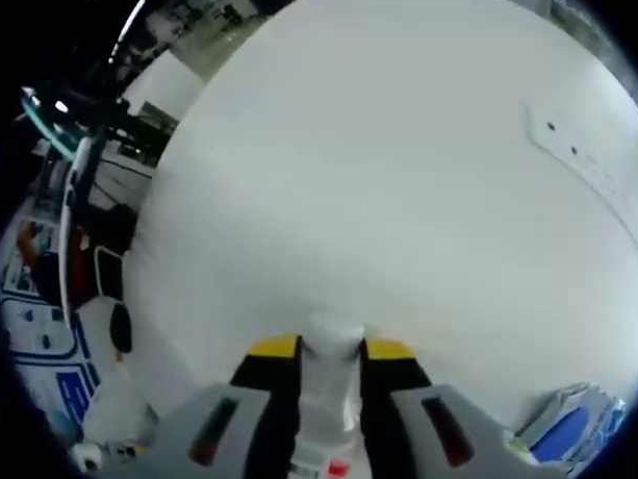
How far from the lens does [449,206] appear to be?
126mm

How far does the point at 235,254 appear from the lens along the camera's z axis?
0.18m

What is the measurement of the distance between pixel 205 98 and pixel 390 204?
326 millimetres

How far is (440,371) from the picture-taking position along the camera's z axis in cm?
10.9

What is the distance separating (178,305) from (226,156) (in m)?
0.17

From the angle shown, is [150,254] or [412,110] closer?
[412,110]

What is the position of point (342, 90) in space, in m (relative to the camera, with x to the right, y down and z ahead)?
(0.021, -0.140, 0.169)

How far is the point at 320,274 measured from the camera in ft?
0.49

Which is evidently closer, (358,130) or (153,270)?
(358,130)

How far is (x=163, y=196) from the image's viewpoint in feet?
0.80

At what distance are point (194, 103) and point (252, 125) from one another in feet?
0.62

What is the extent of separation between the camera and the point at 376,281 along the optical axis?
0.446 ft

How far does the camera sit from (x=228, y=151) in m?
0.20

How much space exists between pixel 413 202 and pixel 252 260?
13.0cm

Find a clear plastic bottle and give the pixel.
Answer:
(329,401)

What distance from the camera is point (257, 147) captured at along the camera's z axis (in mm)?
190

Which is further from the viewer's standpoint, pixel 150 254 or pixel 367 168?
pixel 150 254

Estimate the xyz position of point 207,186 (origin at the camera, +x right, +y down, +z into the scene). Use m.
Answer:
(-0.119, -0.056, 0.207)
